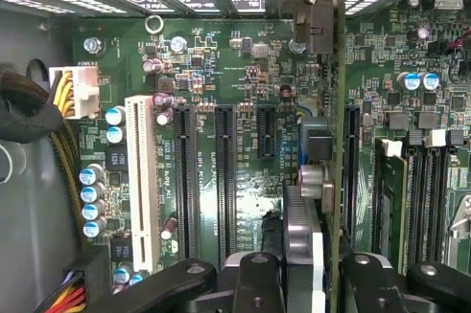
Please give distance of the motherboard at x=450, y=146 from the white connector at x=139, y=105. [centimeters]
15
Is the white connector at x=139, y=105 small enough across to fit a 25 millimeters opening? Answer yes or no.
yes
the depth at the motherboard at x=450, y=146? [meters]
0.19
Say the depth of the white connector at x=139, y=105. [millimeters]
174
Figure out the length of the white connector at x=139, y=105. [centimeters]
9
